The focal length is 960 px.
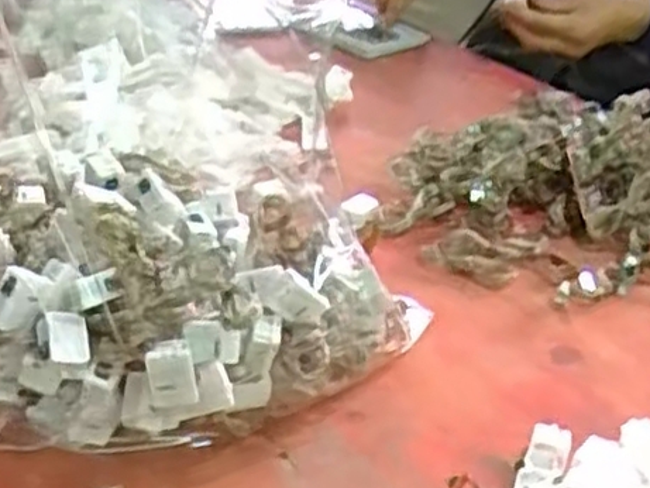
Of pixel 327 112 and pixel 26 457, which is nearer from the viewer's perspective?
pixel 26 457

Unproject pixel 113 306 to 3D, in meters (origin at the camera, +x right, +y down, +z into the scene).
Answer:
(-0.095, 0.028, 0.421)

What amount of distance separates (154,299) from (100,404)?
0.056 meters

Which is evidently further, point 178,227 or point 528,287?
point 528,287

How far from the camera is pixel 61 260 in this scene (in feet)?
1.432

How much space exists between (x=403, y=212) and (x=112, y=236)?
11.88 inches

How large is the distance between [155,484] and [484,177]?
13.76 inches

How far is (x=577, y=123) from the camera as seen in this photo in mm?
758

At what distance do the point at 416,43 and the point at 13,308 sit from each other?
686mm

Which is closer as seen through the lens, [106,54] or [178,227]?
[178,227]

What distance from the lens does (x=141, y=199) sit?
466 mm

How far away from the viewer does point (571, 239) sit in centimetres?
68.5

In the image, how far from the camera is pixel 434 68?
98.8 centimetres

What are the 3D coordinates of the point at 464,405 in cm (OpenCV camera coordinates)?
(7.4, 8.6, 51.5)

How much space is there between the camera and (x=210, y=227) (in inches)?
19.82

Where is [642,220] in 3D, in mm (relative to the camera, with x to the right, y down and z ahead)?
(215, -15, 676)

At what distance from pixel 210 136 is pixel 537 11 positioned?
1.426 feet

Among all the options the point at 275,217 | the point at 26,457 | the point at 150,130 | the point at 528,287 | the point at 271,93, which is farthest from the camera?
the point at 271,93

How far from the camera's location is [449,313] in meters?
0.588

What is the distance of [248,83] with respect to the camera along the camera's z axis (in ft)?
2.733

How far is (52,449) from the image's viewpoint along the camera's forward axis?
44.2 cm

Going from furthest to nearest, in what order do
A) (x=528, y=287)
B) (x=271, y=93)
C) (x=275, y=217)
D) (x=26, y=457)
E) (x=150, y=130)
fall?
(x=271, y=93)
(x=150, y=130)
(x=528, y=287)
(x=275, y=217)
(x=26, y=457)

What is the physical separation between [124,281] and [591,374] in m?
0.276
